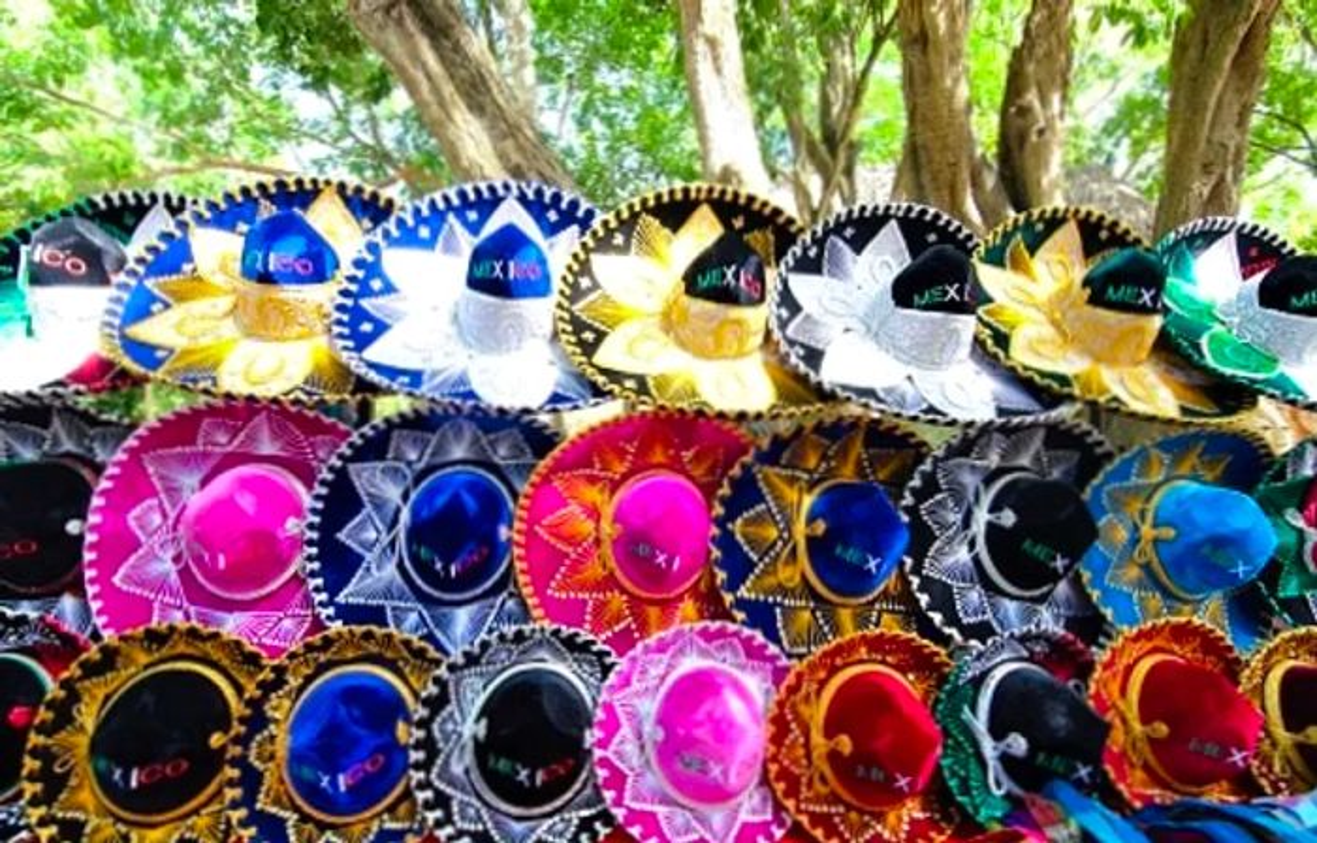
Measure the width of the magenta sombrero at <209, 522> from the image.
1.5 ft or so.
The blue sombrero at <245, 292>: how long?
1.8 ft.
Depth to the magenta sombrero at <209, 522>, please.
The magenta sombrero at <209, 522> sits about 7.3 ft away.
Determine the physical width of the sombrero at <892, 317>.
That'd be about 1.6 ft.
